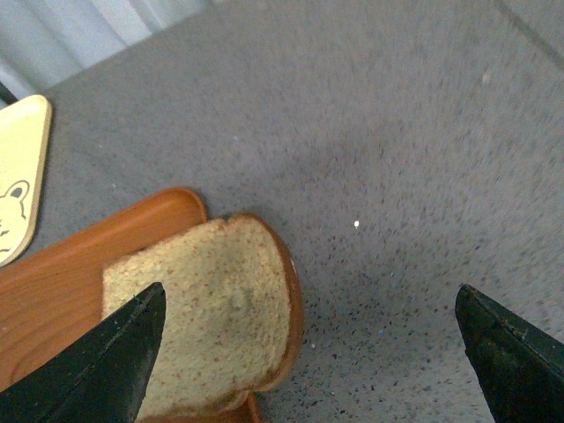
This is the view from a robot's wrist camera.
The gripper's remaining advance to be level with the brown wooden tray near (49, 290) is 143 mm.
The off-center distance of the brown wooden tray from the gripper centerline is 202 mm to the left.
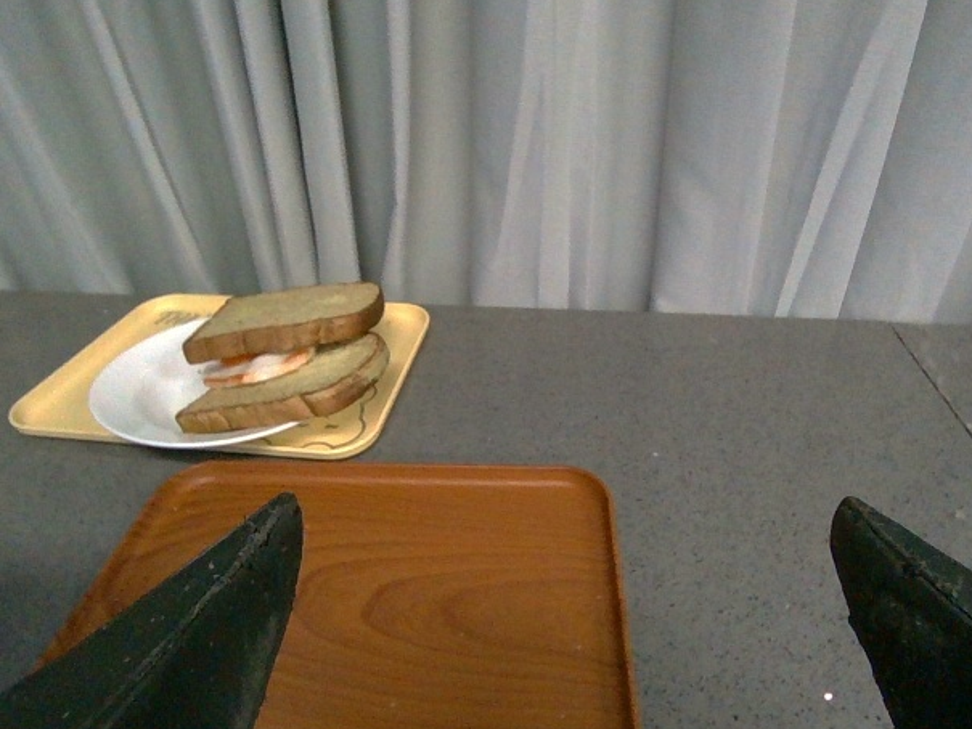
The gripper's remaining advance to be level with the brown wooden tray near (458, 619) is 165 mm.
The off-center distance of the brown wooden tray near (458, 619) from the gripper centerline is 40 mm to the left.
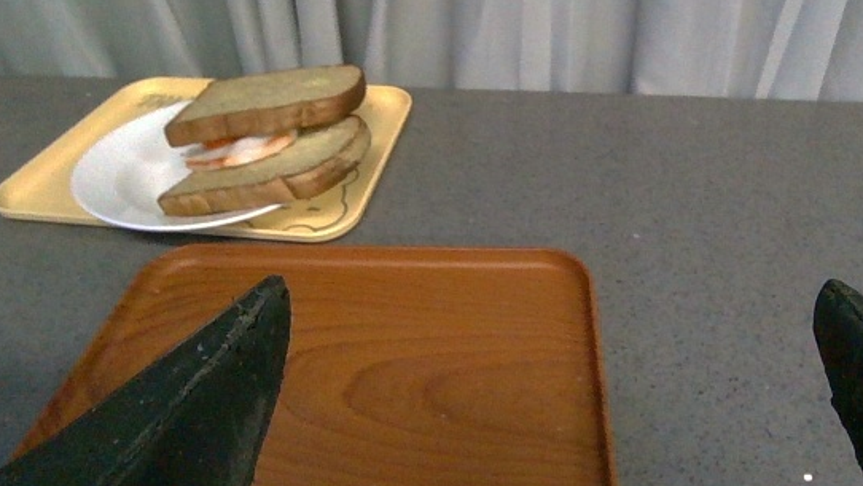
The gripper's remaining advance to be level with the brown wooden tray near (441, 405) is 160 mm.
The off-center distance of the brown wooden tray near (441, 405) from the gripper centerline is 41 mm to the left.
